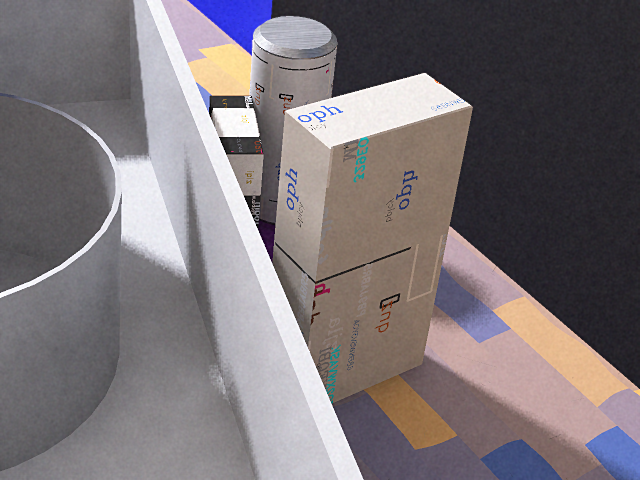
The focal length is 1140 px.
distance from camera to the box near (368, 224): 0.57 metres
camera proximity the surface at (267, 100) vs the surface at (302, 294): the surface at (302, 294)
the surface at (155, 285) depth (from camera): 0.71 metres
